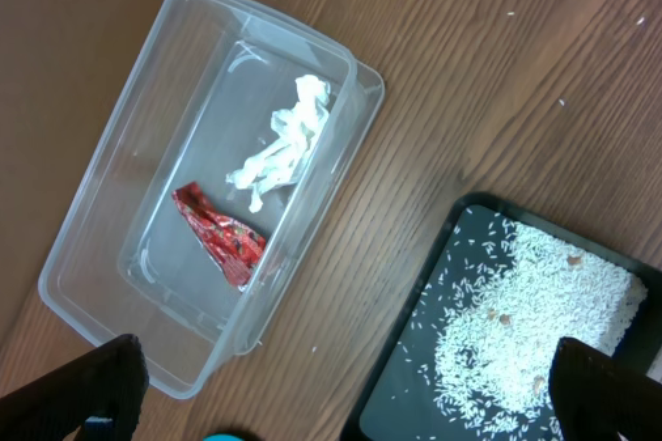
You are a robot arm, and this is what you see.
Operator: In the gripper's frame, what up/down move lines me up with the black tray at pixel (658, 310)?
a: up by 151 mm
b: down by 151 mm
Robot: b
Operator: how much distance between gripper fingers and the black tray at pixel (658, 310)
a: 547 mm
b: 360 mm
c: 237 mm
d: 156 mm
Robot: b
